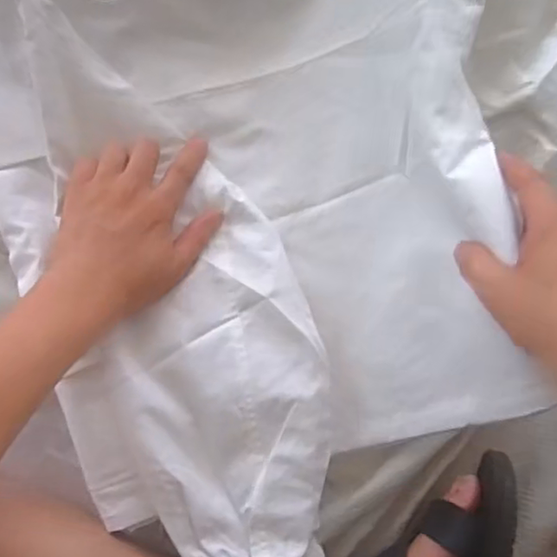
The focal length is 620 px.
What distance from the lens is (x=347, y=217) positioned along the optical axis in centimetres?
57.9

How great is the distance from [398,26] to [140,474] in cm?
41.7

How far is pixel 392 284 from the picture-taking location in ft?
1.83

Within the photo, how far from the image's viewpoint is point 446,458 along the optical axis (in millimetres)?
590

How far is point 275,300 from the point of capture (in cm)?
53.5

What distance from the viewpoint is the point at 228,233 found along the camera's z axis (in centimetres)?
55.6

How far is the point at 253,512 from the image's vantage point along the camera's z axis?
52.1cm

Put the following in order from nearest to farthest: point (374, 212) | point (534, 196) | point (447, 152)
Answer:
point (534, 196), point (447, 152), point (374, 212)

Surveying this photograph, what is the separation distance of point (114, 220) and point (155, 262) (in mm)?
46

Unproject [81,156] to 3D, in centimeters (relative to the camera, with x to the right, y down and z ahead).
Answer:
(-17.1, -10.2, 54.2)

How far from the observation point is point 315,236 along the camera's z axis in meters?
0.59

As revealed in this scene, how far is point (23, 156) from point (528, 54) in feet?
1.41

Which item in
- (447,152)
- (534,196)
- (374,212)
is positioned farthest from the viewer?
(374,212)

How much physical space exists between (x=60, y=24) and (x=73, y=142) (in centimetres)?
8.9

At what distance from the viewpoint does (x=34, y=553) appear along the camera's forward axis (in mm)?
446

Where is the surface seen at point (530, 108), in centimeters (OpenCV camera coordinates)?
(20.9, -13.8, 55.8)

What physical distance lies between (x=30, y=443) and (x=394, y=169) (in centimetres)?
40.9

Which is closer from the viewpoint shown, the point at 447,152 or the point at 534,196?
the point at 534,196

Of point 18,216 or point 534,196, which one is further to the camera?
point 18,216

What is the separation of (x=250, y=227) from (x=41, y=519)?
0.996ft

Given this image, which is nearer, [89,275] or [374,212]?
[89,275]

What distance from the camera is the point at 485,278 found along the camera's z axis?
430 mm

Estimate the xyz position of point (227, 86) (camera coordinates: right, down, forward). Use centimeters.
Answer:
(-4.9, -16.9, 58.7)
